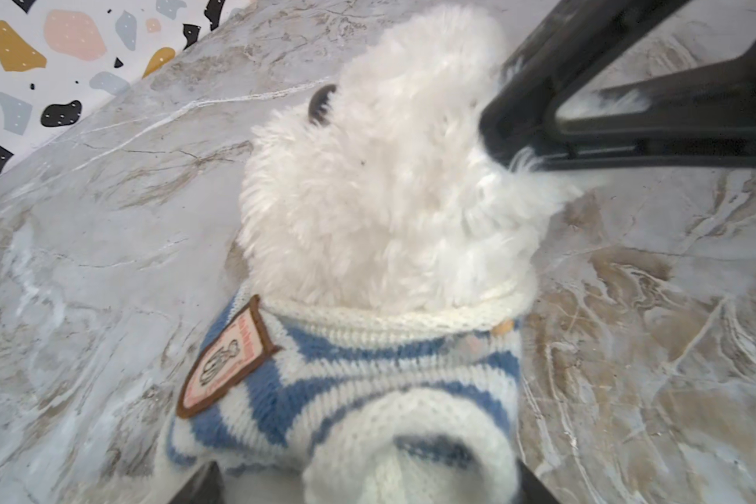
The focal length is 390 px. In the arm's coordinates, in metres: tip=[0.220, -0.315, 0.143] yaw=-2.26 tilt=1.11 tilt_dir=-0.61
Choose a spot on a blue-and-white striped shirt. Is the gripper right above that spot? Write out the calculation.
Blue-and-white striped shirt: at (351, 378)
Going straight down, the gripper lands at: (354, 489)
Gap right in the picture ≈ 0.002 m
Gap up in the picture ≈ 0.020 m
Picture right, in the arm's axes = (cos(yaw), sin(yaw)) = (cos(-2.26), sin(-2.26)) = (-0.636, -0.772)
Picture up, in the arm's axes = (-sin(yaw), cos(yaw)) = (0.772, -0.636)
Move = gap right × picture right + gap up × picture up = 0.002 × (-0.636, -0.772) + 0.020 × (0.772, -0.636) = (0.014, -0.014) m
New position = tip + move = (0.220, -0.315) + (0.014, -0.014) = (0.234, -0.329) m
Length of the move = √(0.014² + (-0.014)²) = 0.01980 m
Lined up (within 0.02 m)? 0.01980 < 0.02, so yes
